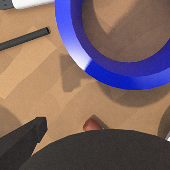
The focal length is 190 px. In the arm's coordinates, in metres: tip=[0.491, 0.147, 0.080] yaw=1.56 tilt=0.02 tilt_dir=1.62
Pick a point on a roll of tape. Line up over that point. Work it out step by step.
Roll of tape: at (153, 68)
Going straight down, the gripper lands at: (110, 97)
Offset right in the picture ≈ 0.028 m
Offset up in the picture ≈ 0.034 m
Picture right, in the arm's axes = (cos(yaw), sin(yaw)) = (cos(1.56), sin(1.56)) = (0.011, 1.000)
Picture up, in the arm's axes = (-sin(yaw), cos(yaw)) = (-1.000, 0.011)
Move = offset right · picture right + offset up · picture up = 0.028 · (0.011, 1.000) + 0.034 · (-1.000, 0.011) = (-0.034, 0.028) m
Target = tip + move = (0.491, 0.147) + (-0.034, 0.028) = (0.457, 0.175) m
Distance to move = √((-0.034)² + 0.028²) = 0.044 m
Already lined up (within 0.02 m)? 0.044 ≥ 0.02, so no
